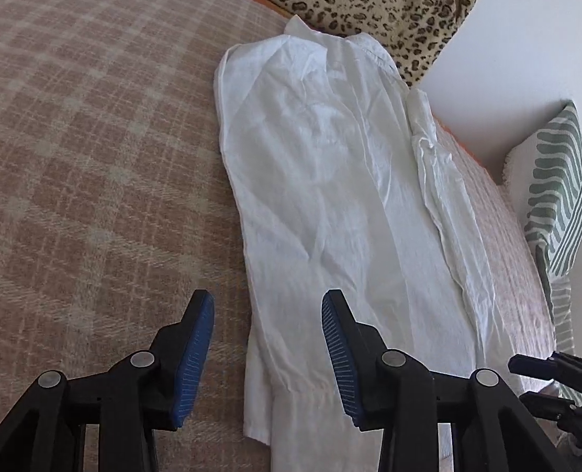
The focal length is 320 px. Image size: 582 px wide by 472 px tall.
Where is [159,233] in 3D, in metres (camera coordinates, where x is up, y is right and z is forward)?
(0.001, -0.070, 0.163)

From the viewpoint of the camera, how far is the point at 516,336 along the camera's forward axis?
41.8 centimetres

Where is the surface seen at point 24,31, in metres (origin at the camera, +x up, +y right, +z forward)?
(0.170, -0.223, 0.159)

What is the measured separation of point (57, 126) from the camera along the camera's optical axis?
0.149 metres

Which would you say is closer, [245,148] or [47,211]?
[47,211]

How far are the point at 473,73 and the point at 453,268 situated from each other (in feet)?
2.075

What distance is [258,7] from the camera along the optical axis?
41.3 cm

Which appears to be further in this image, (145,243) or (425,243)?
(425,243)

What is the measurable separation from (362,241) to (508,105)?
867 mm

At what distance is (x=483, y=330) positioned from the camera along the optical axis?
33.0 cm

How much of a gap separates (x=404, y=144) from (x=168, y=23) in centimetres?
34.3

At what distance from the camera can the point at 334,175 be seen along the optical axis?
0.282 meters

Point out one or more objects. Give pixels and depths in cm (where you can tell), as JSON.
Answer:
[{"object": "green striped pillow", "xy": [557, 192]}, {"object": "bed", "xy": [29, 161], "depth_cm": 13.0}]

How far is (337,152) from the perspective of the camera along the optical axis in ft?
0.999

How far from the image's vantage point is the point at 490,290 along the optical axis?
0.387m

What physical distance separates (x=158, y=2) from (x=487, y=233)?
0.622 m

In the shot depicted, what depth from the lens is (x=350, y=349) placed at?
8.8 centimetres

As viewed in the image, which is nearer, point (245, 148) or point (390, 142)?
point (245, 148)
